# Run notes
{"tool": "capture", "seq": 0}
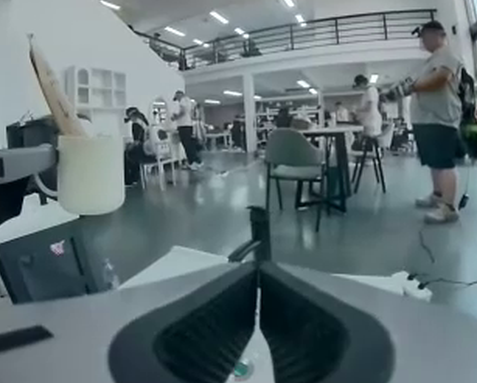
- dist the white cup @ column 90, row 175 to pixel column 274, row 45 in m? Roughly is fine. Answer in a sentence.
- The distance of the white cup @ column 90, row 175 from pixel column 274, row 45 is about 7.3 m.
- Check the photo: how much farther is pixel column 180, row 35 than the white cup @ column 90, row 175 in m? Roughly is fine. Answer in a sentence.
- Pixel column 180, row 35 is more remote from the camera than the white cup @ column 90, row 175 by 7.1 m.
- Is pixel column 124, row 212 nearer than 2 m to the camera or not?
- No.
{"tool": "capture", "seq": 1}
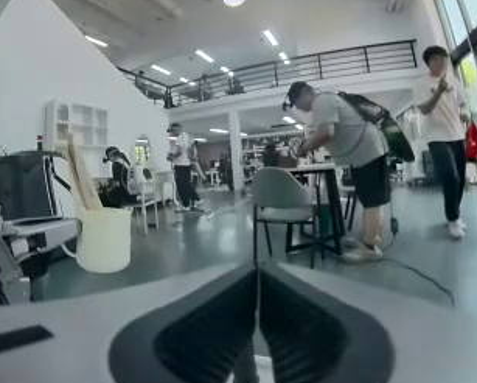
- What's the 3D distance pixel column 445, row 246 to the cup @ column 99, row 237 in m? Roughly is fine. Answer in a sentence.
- A string stretched from pixel column 445, row 246 to the cup @ column 99, row 237 would measure 2.4 m.
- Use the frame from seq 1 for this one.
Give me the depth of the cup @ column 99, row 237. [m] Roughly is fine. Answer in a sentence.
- From the lens, the cup @ column 99, row 237 is about 0.4 m away.
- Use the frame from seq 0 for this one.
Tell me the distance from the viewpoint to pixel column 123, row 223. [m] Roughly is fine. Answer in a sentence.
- Seen from the camera, pixel column 123, row 223 lies at a depth of 2.2 m.
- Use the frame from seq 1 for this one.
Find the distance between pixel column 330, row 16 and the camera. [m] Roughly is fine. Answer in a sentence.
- By my estimate, pixel column 330, row 16 is 5.0 m from the camera.
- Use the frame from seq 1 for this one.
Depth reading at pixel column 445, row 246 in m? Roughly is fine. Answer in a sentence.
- The distance from the camera to pixel column 445, row 246 is 1.6 m.
